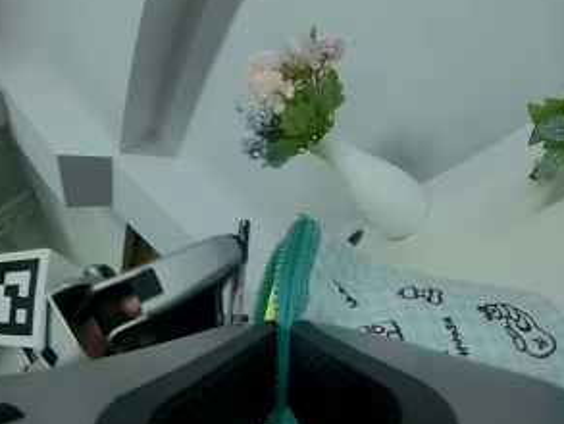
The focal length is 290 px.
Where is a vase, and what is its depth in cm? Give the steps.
Pixel: (391, 201)
Endpoints: (355, 200), (387, 162)
Span in the image = √((387 − 355)² + (200 − 162)²) = 50 px
True span ≈ 7.5 cm
Depth = focal length × true span / span in the image = 290 × 7.5 / 50 = 43.5 cm
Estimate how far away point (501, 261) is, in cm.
23.5
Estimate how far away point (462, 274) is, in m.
0.269
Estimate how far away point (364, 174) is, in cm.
42.1
